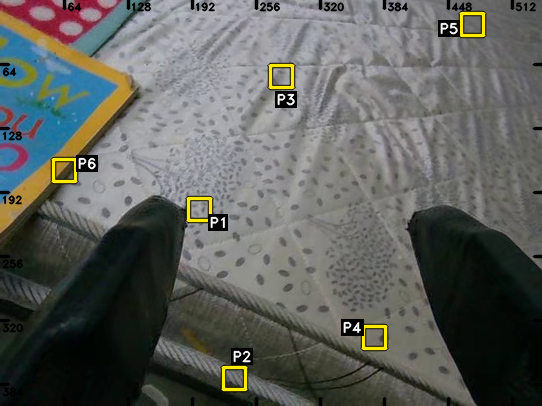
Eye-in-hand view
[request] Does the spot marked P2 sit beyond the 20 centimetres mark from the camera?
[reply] yes
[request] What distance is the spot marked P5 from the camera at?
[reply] 69.9 centimetres
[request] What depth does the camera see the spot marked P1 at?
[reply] 26.4 centimetres
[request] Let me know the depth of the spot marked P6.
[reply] 23.7 centimetres
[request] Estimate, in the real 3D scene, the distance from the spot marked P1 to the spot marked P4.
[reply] 16.3 centimetres
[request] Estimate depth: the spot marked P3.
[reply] 38.8 centimetres
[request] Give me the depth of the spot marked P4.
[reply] 25.8 centimetres
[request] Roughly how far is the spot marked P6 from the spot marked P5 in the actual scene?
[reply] 79.3 centimetres
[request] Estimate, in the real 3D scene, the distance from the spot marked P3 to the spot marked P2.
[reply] 30.4 centimetres
